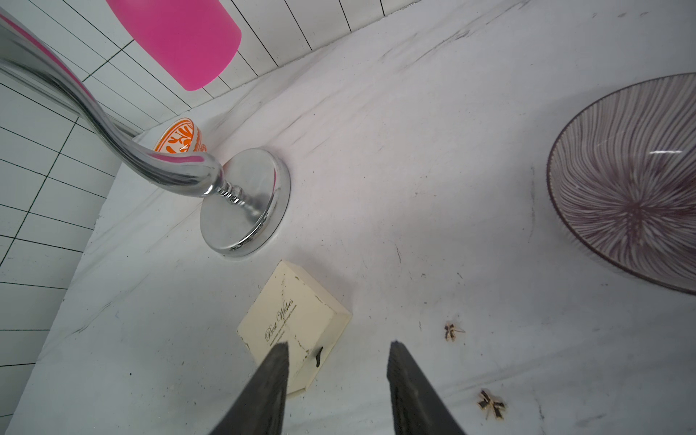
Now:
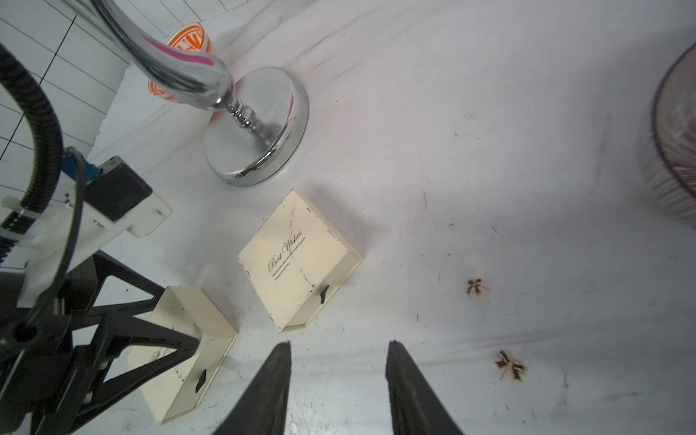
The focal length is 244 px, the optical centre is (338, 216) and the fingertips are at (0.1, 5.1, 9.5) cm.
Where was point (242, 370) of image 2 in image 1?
out of view
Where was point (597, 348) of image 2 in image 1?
[560, 376]
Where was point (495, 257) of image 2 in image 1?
[464, 301]
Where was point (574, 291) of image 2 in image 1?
[532, 325]
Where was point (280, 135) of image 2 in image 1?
[268, 207]
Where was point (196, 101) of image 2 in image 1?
[190, 192]
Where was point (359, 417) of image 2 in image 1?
out of view
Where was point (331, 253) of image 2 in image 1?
[320, 316]
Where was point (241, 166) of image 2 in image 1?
[234, 240]
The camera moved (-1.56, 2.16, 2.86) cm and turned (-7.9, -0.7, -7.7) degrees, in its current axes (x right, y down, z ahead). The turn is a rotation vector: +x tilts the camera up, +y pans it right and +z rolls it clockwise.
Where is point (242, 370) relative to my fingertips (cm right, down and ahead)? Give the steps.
Match in image 1: out of view, so can't triangulate
Estimated depth ~ 22.6 cm
Right of the camera ~ -8.9 cm
Down from the camera ~ 13.3 cm
From the fingertips = (right, down, depth) - fingertips = (-8.9, 13.3, 22.6) - (0.1, 5.1, 9.5) = (-9.0, 8.2, 13.1) cm
Between the fingers? no
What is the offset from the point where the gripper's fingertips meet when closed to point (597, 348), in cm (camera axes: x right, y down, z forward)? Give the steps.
Match in image 1: (560, 376)
Lens distortion: small
Without the rotation = (560, 376) rotated by (7.9, 0.7, 7.7) degrees = (527, 359)
Shift in x = 527 - 597 = -70 px
Pixels from centre = 527 - 338 = 189 px
Depth = (focal length * move right - pixels from centre * move ahead) / shift = (244 * (-1.56) - 189 * 2.86) / (-70) = (-380.64 - 540.54) / (-70) = -921.18 / (-70) = 13.2 cm
Right of the camera ~ 14.1 cm
Down from the camera ~ 6.7 cm
From the fingertips = (right, down, depth) - fingertips = (14.1, 6.7, 13.2) - (0.1, 5.1, 9.5) = (14.0, 1.6, 3.7) cm
Between the fingers? no
